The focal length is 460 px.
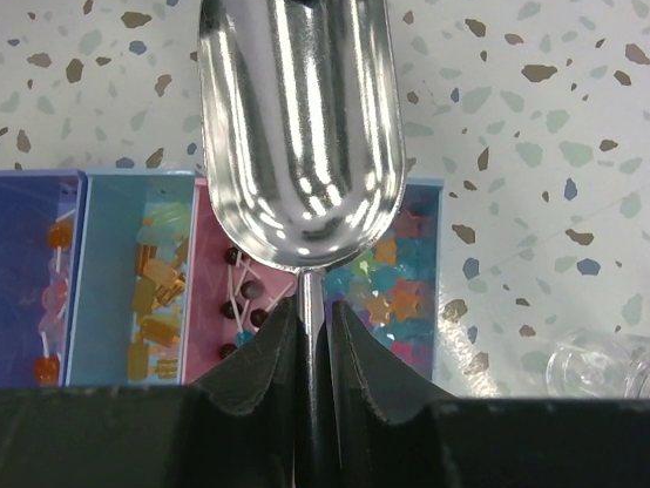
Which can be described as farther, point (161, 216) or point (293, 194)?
point (161, 216)

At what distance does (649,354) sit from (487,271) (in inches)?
4.86

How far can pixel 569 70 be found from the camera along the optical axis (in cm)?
34.4

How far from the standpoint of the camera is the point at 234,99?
139 millimetres

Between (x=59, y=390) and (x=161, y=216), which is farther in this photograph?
(x=161, y=216)

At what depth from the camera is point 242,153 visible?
137 mm

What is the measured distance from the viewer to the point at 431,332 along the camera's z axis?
0.27 meters

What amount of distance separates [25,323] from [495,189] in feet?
1.18

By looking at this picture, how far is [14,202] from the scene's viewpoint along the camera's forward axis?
1.055 feet

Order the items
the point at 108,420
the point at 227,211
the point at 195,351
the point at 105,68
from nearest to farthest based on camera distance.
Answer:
the point at 108,420 → the point at 227,211 → the point at 195,351 → the point at 105,68

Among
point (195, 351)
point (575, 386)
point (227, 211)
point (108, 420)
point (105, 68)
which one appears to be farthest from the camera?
point (105, 68)

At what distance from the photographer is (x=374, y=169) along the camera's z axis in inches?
5.39

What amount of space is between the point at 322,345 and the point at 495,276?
9.68 inches

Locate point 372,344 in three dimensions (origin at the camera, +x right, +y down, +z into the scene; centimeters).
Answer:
(1.1, 2.3, 10.4)

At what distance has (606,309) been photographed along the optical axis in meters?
0.32

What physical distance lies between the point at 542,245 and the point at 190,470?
33.7cm

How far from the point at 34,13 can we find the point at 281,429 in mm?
464

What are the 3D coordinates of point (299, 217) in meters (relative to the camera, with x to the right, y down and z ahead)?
(-0.007, -0.008, 0.134)

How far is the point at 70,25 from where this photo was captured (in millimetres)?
392

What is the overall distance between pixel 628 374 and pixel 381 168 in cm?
17.6

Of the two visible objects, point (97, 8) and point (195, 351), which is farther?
point (97, 8)

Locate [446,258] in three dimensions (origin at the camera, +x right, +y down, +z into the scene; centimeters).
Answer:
(8.8, 1.1, 33.5)

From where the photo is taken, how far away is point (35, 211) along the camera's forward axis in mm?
339
